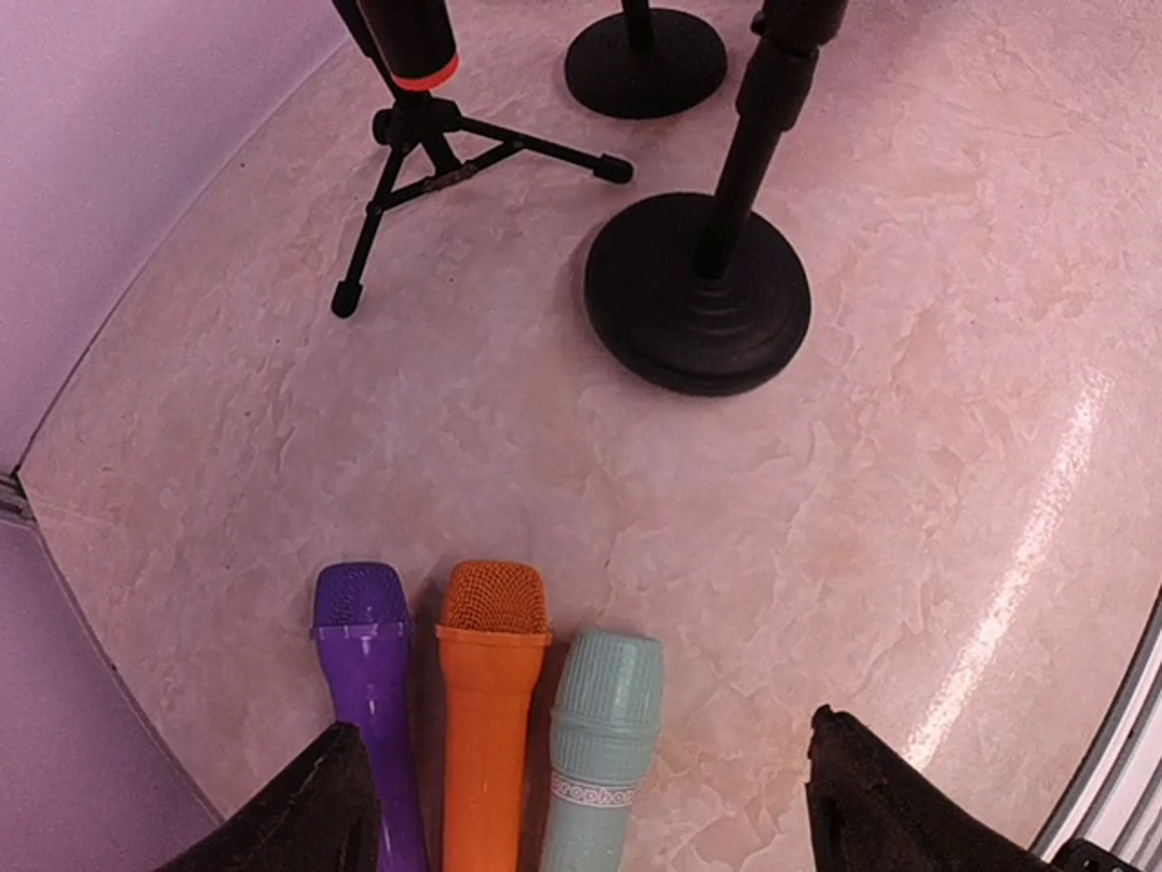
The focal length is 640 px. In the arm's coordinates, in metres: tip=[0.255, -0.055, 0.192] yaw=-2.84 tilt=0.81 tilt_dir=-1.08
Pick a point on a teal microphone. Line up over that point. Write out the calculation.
Teal microphone: pixel (607, 713)
Spot straight below the gripper: (675, 688)
Error right in the image ~ -0.024 m
Error up in the image ~ -0.007 m
Image right, in the arm's axes = (cos(yaw), sin(yaw)) = (cos(-2.84), sin(-2.84)) = (-0.955, -0.297)
Image up, in the arm's axes = (-sin(yaw), cos(yaw)) = (0.297, -0.955)
Move = error right * image right + error up * image up = -0.024 * (-0.955, -0.297) + (-0.007) * (0.297, -0.955) = (0.021, 0.014) m
New position = tip + move = (0.255, -0.055) + (0.021, 0.014) = (0.276, -0.041) m
Length of the move = sqrt(0.021**2 + 0.014**2) = 0.025 m
Lined up before moving (within 0.02 m)? 0.025 >= 0.02, so no
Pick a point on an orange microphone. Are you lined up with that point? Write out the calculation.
Orange microphone: pixel (494, 622)
Spot straight below the gripper: (675, 688)
Error right in the image ~ -0.067 m
Error up in the image ~ 0.029 m
Image right, in the arm's axes = (cos(yaw), sin(yaw)) = (cos(-2.84), sin(-2.84)) = (-0.955, -0.297)
Image up, in the arm's axes = (-sin(yaw), cos(yaw)) = (0.297, -0.955)
Move = error right * image right + error up * image up = -0.067 * (-0.955, -0.297) + 0.029 * (0.297, -0.955) = (0.073, -0.008) m
New position = tip + move = (0.255, -0.055) + (0.073, -0.008) = (0.328, -0.063) m
Length of the move = sqrt(0.073**2 + (-0.008)**2) = 0.073 m
Lined up (within 0.02 m)? 0.073 >= 0.02, so no
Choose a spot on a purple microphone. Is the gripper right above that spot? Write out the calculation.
Purple microphone: pixel (360, 631)
Spot straight below the gripper: (675, 688)
Error right in the image ~ -0.129 m
Error up in the image ~ 0.024 m
Image right, in the arm's axes = (cos(yaw), sin(yaw)) = (cos(-2.84), sin(-2.84)) = (-0.955, -0.297)
Image up, in the arm's axes = (-sin(yaw), cos(yaw)) = (0.297, -0.955)
Move = error right * image right + error up * image up = -0.129 * (-0.955, -0.297) + 0.024 * (0.297, -0.955) = (0.130, 0.015) m
New position = tip + move = (0.255, -0.055) + (0.130, 0.015) = (0.385, -0.040) m
Length of the move = sqrt(0.130**2 + 0.015**2) = 0.131 m
Lined up (within 0.02 m)? 0.131 >= 0.02, so no
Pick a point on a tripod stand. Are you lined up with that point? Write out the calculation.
Tripod stand: pixel (422, 118)
Spot straight below the gripper: (675, 688)
Error right in the image ~ -0.107 m
Error up in the image ~ 0.282 m
Image right, in the arm's axes = (cos(yaw), sin(yaw)) = (cos(-2.84), sin(-2.84)) = (-0.955, -0.297)
Image up, in the arm's axes = (-sin(yaw), cos(yaw)) = (0.297, -0.955)
Move = error right * image right + error up * image up = -0.107 * (-0.955, -0.297) + 0.282 * (0.297, -0.955) = (0.186, -0.238) m
New position = tip + move = (0.255, -0.055) + (0.186, -0.238) = (0.441, -0.293) m
Length of the move = sqrt(0.186**2 + (-0.238)**2) = 0.302 m
Lined up (within 0.02 m)? 0.302 >= 0.02, so no
